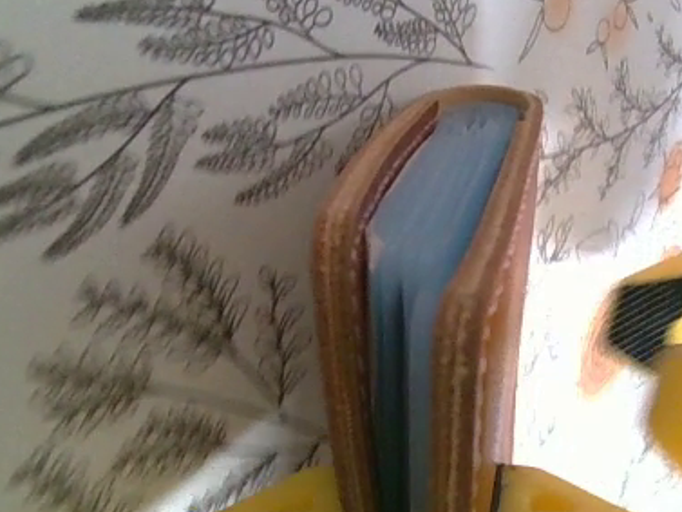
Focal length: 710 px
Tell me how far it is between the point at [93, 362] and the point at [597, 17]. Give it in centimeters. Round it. It's about 13 cm.
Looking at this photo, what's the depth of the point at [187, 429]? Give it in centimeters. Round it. 10 cm, roughly.
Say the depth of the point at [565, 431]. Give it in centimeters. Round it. Roughly 19 cm.
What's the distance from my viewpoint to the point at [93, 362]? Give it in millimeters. 88 mm or so.
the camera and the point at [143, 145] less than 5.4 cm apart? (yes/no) No
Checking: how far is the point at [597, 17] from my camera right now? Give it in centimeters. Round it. Looks like 15 cm.
